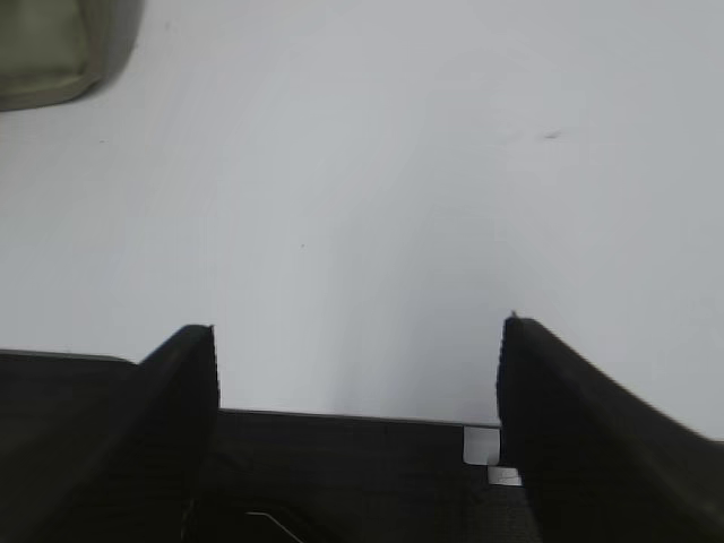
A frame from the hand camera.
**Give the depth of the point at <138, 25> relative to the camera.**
Its depth is about 40.5 cm.

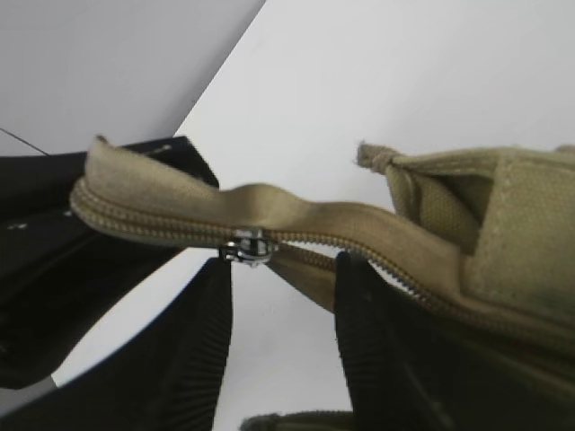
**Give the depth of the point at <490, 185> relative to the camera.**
Its depth is about 12.7 cm.

